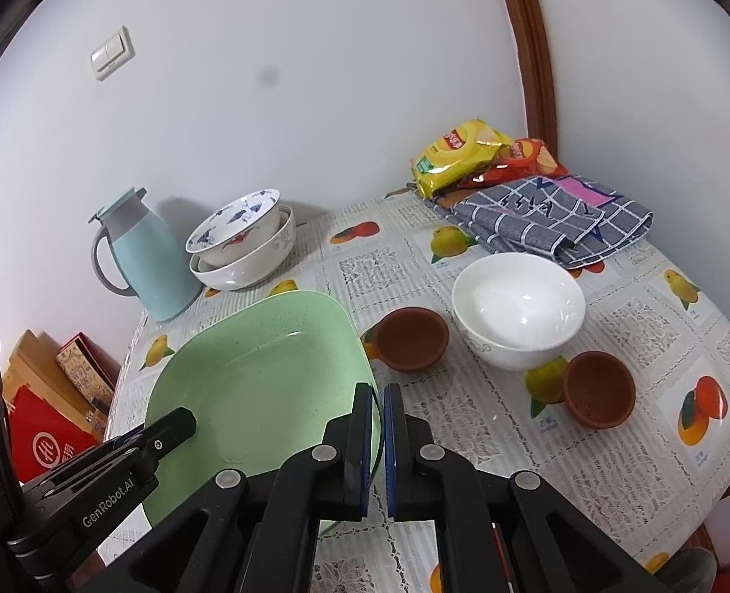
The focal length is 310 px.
What's the depth to the green plate at pixel (257, 373) (inches)? Leave out the unit. Answer: 7.3
Tell me how far it is between the white bowl at pixel (519, 308) and the spot at pixel (292, 421). Give it in inches. Leave out the unit. Answer: 9.5
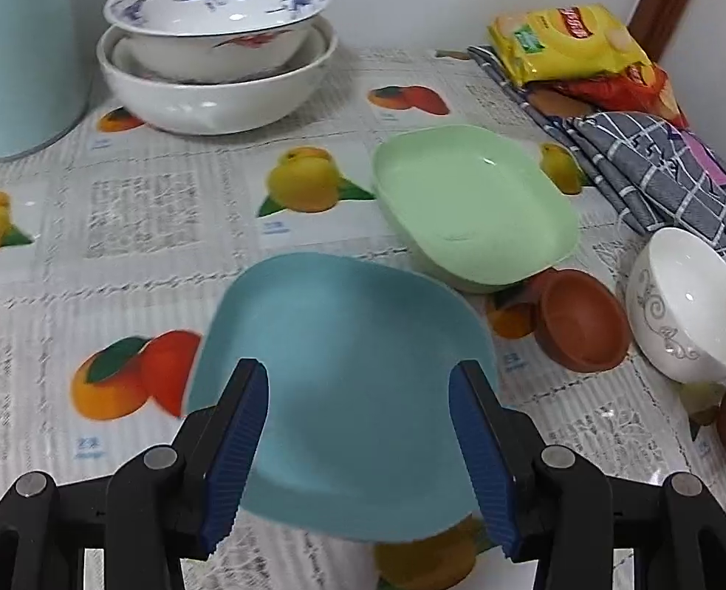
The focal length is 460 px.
What's the depth to the spot at pixel (690, 157) (inches)? Leave out the unit. Answer: 16.2
Tell me how far it is between the folded grey checked cloth at pixel (661, 179) and the blue square plate at pixel (343, 376). Give it in inches. Leave out the unit. Answer: 12.9
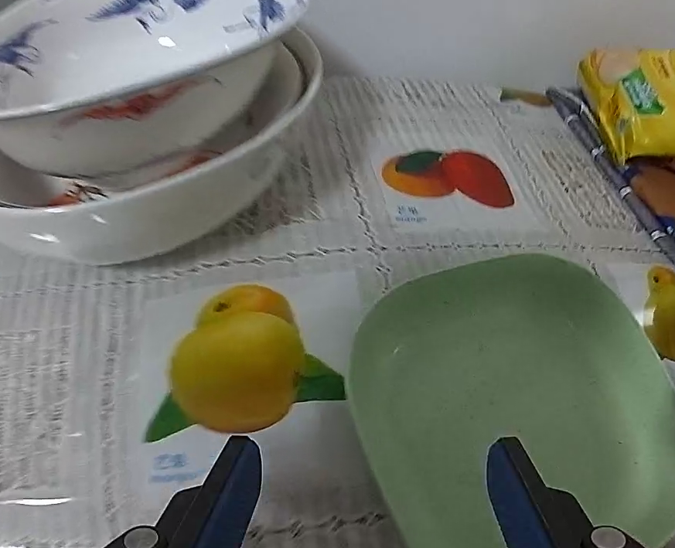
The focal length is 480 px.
What's the depth to the spot at pixel (123, 392) (inches)? Leave out the unit. Answer: 6.8
Tell me how far it is between the spot at pixel (343, 417) and the spot at pixel (241, 132). Give it in inches. Leave out the unit. Answer: 5.0
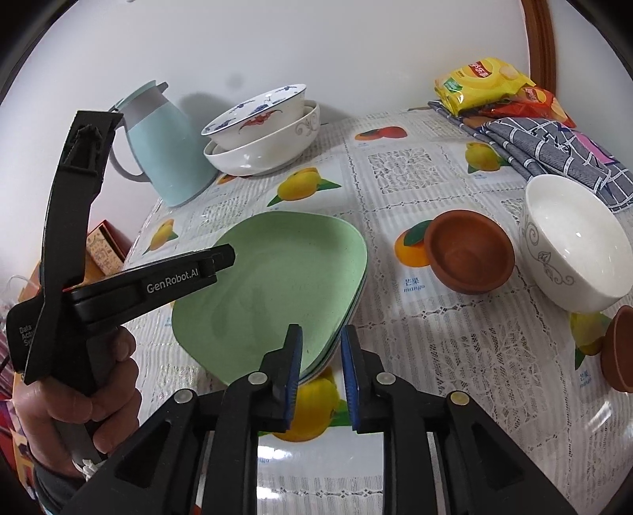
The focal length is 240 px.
What's the depth to the spot at pixel (403, 308) (inches)? Leave out the unit. Answer: 6.7
Tell me how far it is between the brown clay cup at pixel (471, 252) and the spot at pixel (365, 126). Give it in inches. Leave out the unit. Answer: 12.2
